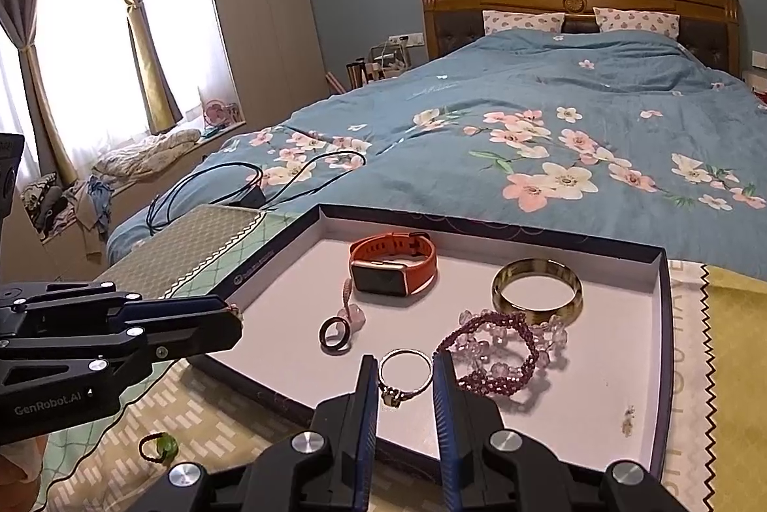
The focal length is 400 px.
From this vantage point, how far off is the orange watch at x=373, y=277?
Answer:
28.0cm
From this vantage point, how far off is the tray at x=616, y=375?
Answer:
19.6cm
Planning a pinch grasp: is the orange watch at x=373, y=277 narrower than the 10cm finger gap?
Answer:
yes
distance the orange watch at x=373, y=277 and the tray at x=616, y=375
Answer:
17.2cm
